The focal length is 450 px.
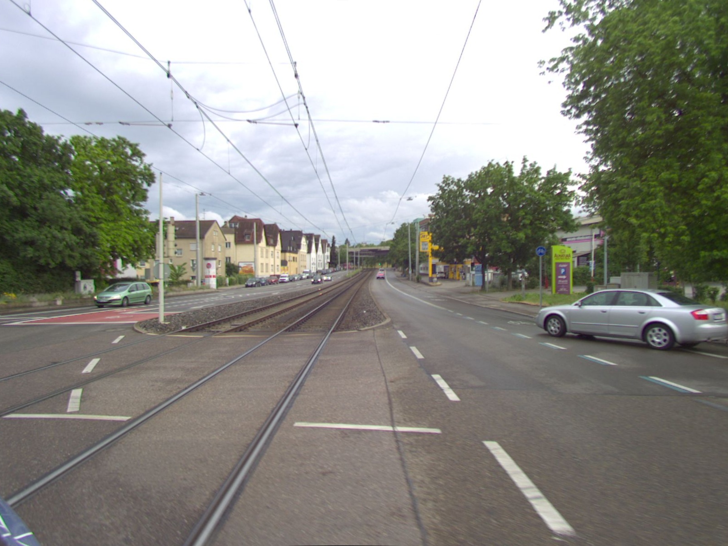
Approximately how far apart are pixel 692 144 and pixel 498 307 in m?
12.2

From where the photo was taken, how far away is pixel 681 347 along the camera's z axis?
10.6 meters

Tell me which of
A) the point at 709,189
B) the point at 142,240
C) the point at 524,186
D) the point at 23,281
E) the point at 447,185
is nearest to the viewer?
the point at 709,189

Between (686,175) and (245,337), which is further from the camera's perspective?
(686,175)

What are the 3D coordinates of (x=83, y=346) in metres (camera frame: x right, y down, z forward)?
(-6.02, 1.54, 9.49)

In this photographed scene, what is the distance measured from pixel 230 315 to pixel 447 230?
1241 inches

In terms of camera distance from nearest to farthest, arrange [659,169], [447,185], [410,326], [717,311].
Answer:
[717,311] → [410,326] → [659,169] → [447,185]

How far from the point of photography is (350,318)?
1812 cm

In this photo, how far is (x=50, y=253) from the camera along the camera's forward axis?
101 ft

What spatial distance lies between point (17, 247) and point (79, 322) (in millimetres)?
20032

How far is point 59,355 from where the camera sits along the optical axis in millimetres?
8328

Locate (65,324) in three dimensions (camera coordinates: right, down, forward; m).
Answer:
(-9.59, 1.61, 14.20)

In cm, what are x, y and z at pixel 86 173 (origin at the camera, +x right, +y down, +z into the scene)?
(-2355, -825, 3760)

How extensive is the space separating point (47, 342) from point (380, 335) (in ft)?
25.2

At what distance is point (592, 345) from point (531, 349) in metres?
1.96

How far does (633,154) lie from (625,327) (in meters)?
6.80

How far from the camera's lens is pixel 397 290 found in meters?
52.4

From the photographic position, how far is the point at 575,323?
1248 centimetres

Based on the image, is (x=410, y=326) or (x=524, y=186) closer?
(x=410, y=326)

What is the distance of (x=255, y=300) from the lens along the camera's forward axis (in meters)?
29.3

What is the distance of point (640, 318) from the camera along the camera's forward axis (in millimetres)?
11269

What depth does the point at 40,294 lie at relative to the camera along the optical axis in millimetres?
27748

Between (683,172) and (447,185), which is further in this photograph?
(447,185)
